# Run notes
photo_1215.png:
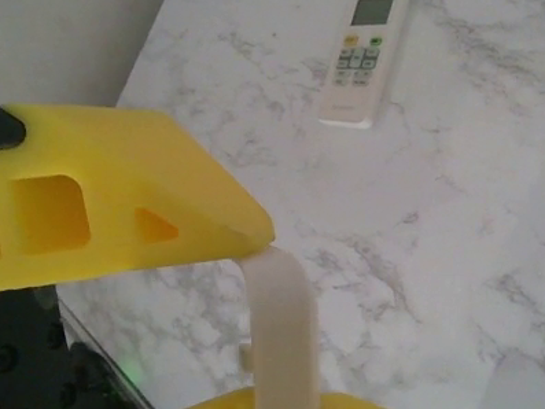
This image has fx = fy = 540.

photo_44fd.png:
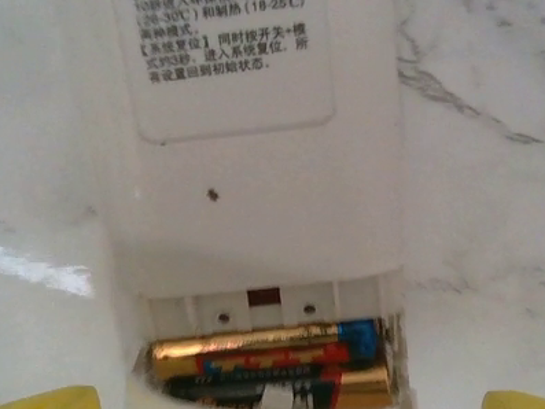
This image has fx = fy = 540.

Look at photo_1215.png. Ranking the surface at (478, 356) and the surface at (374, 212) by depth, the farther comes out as the surface at (374, 212).
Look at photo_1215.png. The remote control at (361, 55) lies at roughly eighteen inches from the camera.
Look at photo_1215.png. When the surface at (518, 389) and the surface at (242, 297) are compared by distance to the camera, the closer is the surface at (518, 389).
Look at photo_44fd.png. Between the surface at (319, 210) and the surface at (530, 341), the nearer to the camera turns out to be the surface at (319, 210).
